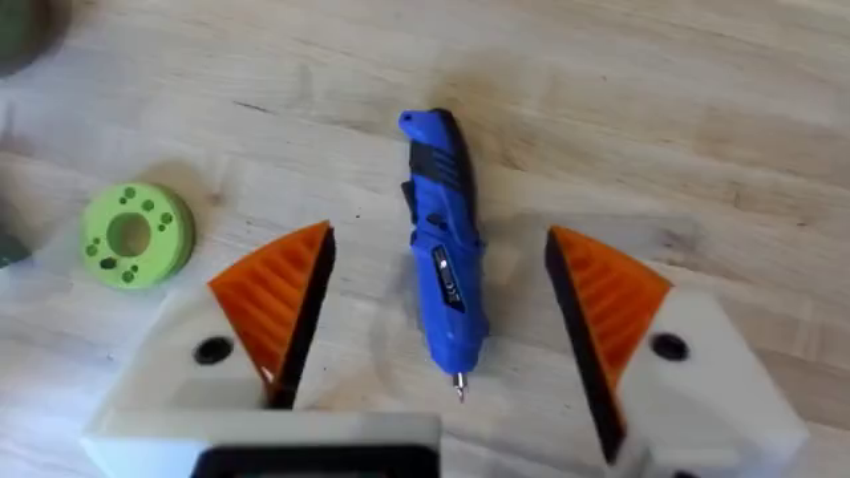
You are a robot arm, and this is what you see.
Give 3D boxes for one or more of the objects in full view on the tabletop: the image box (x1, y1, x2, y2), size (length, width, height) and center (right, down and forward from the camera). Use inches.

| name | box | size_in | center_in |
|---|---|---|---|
| green plastic ring | [81, 182, 195, 289] | [3.5, 3.3, 0.8] | [-9.3, -0.1, 16.1] |

